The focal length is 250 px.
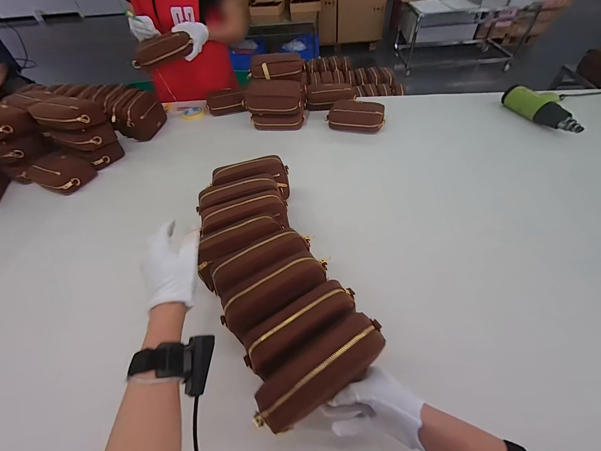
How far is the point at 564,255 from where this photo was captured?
3.105 ft

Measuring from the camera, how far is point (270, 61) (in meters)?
0.89

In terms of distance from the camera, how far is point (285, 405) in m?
0.32

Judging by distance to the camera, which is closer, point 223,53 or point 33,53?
point 223,53

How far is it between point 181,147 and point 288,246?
83.6cm

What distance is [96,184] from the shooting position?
0.86 metres

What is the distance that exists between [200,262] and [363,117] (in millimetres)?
722

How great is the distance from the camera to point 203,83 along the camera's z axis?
42.89 inches

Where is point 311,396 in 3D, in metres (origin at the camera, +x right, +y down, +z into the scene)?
(0.014, 0.220, 0.326)

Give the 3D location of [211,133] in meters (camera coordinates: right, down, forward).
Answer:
(-0.388, -0.400, 1.101)

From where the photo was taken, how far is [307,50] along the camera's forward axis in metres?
2.40

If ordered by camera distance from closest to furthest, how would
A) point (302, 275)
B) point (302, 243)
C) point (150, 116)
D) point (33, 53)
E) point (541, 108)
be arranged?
point (302, 275) → point (302, 243) → point (541, 108) → point (150, 116) → point (33, 53)

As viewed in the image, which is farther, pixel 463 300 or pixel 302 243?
pixel 463 300

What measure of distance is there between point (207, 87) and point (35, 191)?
72.4 centimetres

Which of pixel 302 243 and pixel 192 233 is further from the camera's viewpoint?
pixel 302 243

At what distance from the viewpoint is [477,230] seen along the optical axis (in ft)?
4.06

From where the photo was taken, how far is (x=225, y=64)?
111.7 cm

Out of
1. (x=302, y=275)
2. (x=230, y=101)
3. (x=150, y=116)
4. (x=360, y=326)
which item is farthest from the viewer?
(x=230, y=101)

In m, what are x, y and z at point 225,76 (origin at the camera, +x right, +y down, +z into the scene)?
(-0.338, -0.673, 1.143)

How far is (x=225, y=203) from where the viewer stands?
0.60 metres

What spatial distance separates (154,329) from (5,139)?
37.57 inches

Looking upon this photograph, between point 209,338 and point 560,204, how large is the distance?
1259 millimetres

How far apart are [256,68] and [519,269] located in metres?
1.37
